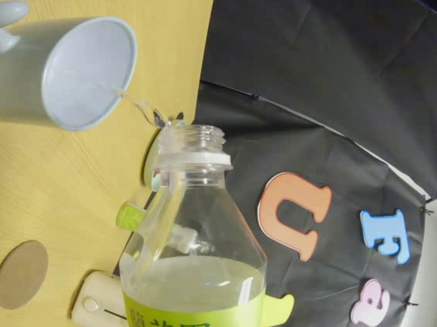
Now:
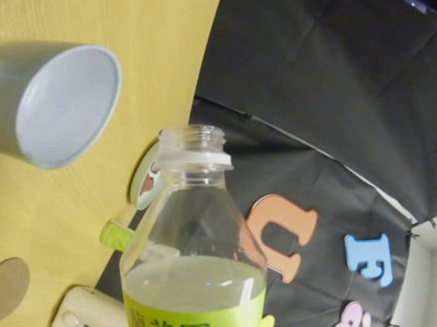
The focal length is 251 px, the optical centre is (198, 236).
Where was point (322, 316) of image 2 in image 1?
[341, 294]
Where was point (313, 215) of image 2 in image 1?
[327, 191]
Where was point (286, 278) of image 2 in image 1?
[304, 256]
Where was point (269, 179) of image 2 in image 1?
[281, 157]
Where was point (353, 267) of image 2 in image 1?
[370, 244]
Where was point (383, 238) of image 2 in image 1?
[397, 214]
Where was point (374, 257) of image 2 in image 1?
[390, 233]
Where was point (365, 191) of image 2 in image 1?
[377, 167]
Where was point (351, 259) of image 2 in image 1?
[367, 235]
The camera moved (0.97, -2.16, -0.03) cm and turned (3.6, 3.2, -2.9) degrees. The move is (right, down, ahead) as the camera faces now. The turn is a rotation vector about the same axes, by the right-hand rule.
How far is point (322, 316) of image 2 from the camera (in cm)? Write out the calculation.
Same point in image 1: (341, 294)
Lens distortion: too large to triangulate
Estimated depth ≈ 90.1 cm
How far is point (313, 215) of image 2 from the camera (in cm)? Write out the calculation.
Same point in image 1: (327, 191)
Lens distortion: too large to triangulate
Estimated depth ≈ 93.1 cm
